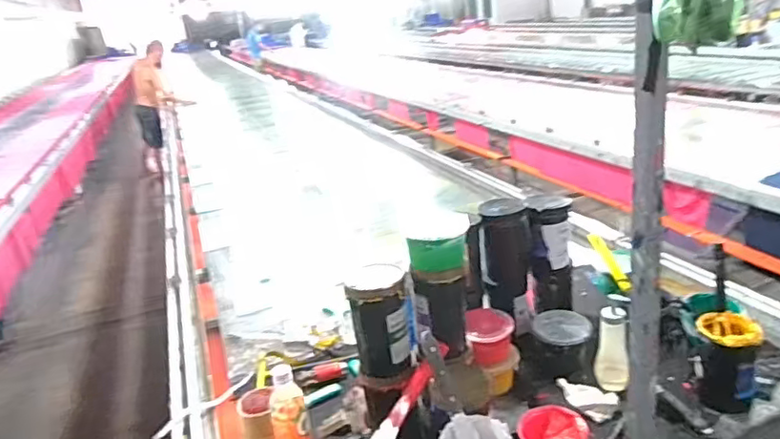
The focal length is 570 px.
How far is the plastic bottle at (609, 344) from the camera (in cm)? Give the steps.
Endpoints: (611, 305), (611, 392)
True span ≈ 17.4 cm
Span in pixels = 392 − 305 = 87 px
Distance = focal length × true span / span in pixels = 570 × 17.4 / 87 = 114.0 cm
